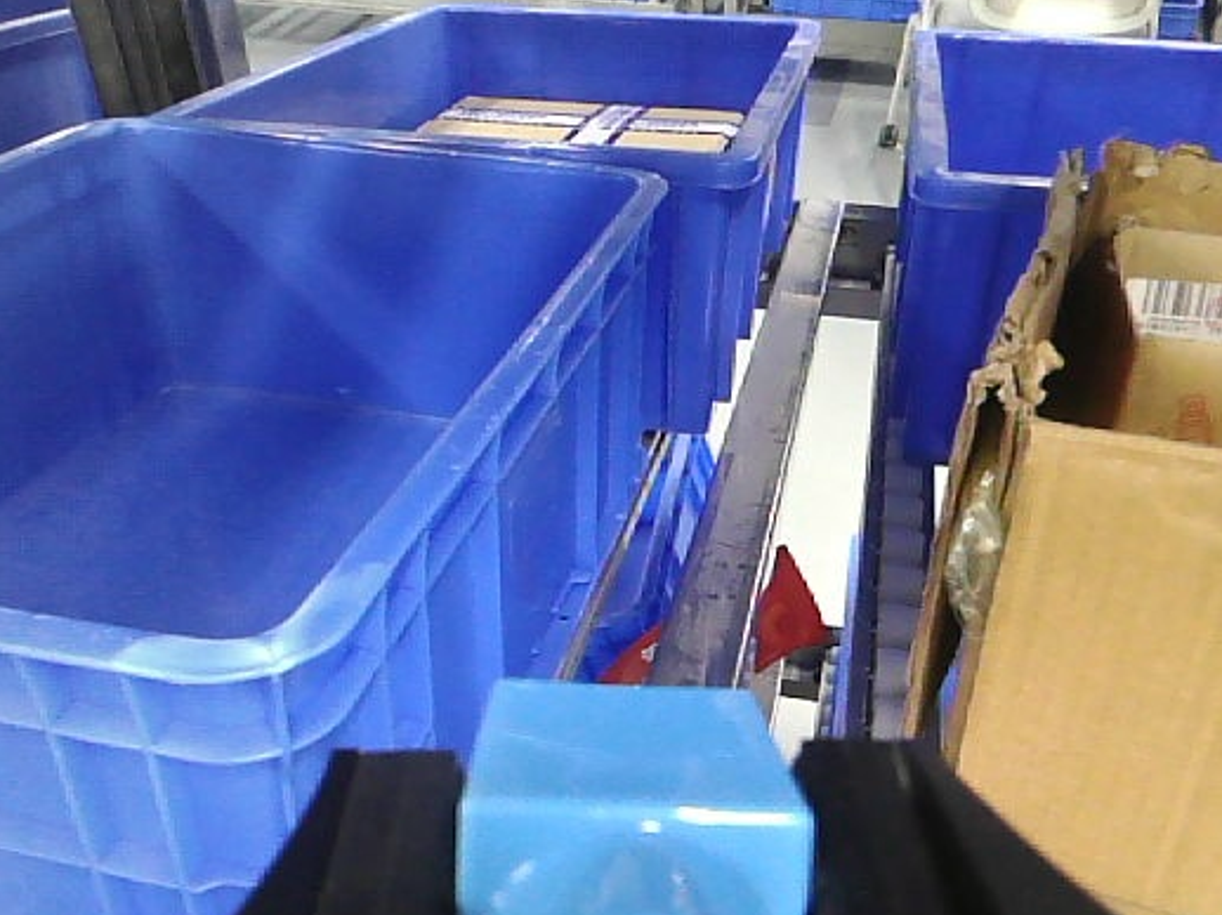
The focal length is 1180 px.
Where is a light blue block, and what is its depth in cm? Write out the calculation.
Location: (623, 847)
Edge pixels: (458, 899), (807, 899)
Span in the image = 807 - 458 = 349 px
True span ≈ 2.8 cm
Distance from the camera = focal length * true span / span in the image = 1180 * 2.8 / 349 = 9.5 cm
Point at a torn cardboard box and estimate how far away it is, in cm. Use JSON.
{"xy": [1142, 649], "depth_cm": 30.9}
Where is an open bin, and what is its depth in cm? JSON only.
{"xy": [222, 343], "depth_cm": 69.1}
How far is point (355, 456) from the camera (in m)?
0.64
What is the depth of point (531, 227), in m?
0.61
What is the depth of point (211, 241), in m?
0.65
